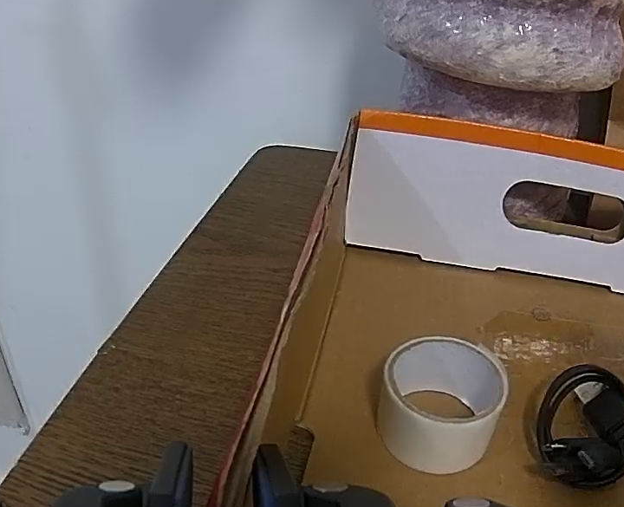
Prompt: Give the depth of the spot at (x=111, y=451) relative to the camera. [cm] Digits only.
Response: 20.8

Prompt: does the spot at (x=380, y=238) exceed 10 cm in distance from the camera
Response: Yes.

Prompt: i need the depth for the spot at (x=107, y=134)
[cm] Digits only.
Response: 53.1

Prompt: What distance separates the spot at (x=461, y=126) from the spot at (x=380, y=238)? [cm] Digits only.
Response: 7.2

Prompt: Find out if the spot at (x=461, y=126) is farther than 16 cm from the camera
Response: Yes.

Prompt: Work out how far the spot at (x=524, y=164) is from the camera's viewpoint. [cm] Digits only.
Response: 30.7

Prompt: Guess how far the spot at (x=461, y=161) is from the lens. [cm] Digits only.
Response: 31.1

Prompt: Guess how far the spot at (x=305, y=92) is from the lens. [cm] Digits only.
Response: 46.6

